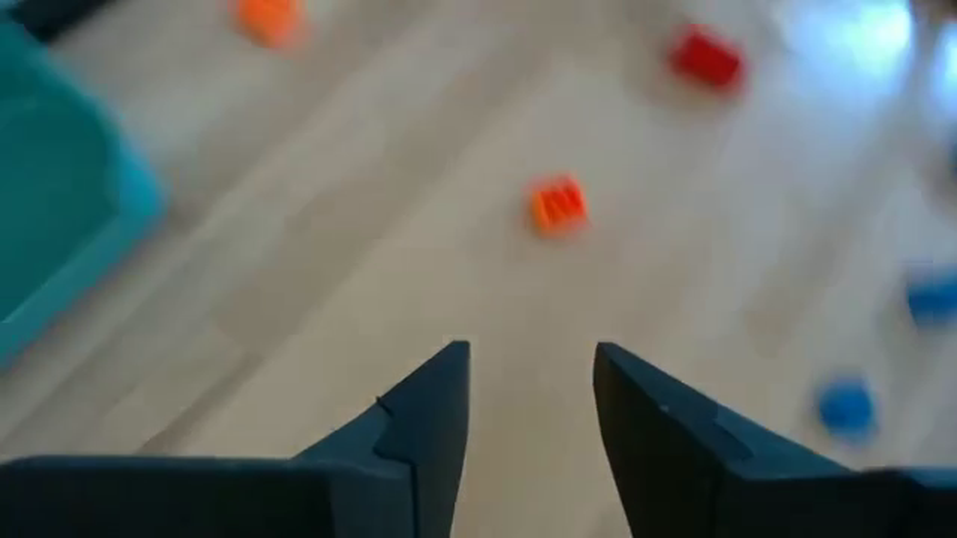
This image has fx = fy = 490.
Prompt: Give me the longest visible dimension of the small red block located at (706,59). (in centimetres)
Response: 6.1 cm.

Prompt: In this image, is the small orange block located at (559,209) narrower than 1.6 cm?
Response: No.

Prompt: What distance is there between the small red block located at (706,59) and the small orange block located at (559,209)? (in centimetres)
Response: 18.9 cm.

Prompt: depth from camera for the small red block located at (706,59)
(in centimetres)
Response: 39.7 cm.

